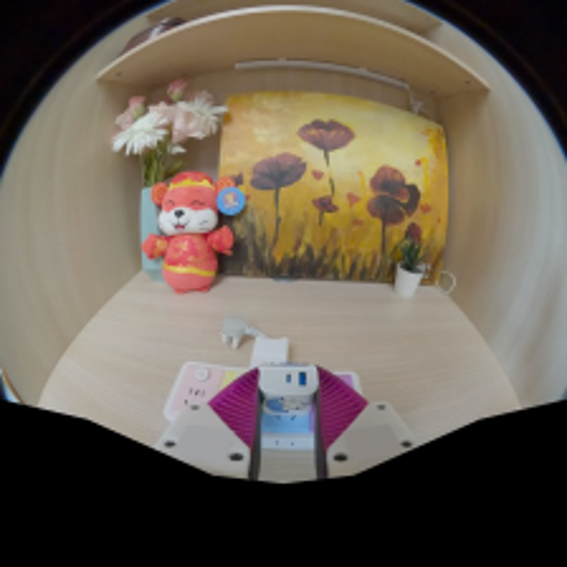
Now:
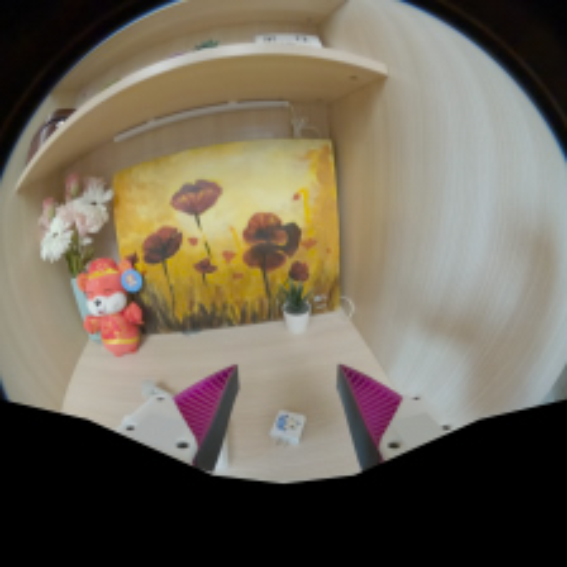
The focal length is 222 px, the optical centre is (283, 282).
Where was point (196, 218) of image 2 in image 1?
[324, 154]
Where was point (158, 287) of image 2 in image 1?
[260, 217]
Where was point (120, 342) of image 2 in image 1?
[192, 272]
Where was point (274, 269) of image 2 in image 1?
[393, 225]
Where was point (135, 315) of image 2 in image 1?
[224, 241]
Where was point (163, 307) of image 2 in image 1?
[259, 242]
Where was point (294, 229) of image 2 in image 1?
[415, 190]
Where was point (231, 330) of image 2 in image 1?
[334, 284]
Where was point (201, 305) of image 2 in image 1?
[309, 246]
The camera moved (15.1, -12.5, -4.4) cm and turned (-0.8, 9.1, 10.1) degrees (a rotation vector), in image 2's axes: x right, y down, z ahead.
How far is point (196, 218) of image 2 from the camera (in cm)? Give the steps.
Match in image 1: (324, 154)
Lens distortion: too large to triangulate
Depth ≈ 40.9 cm
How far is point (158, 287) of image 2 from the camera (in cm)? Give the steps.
Match in image 1: (260, 217)
Lens distortion: too large to triangulate
Depth ≈ 43.7 cm
